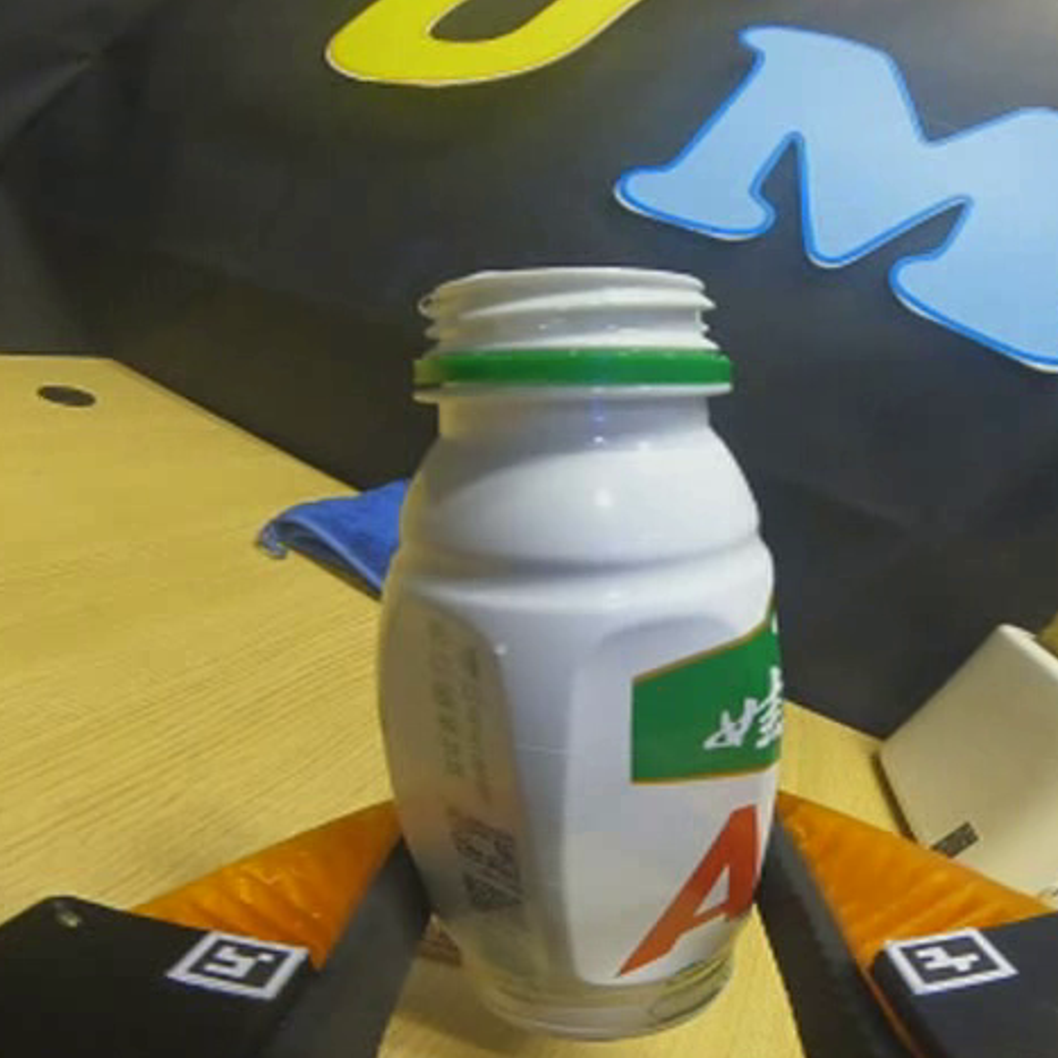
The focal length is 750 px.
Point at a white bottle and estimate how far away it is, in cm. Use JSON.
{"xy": [578, 587], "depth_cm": 8.3}
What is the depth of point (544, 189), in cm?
48.0
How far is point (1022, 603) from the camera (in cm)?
45.9
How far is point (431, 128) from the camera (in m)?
0.485
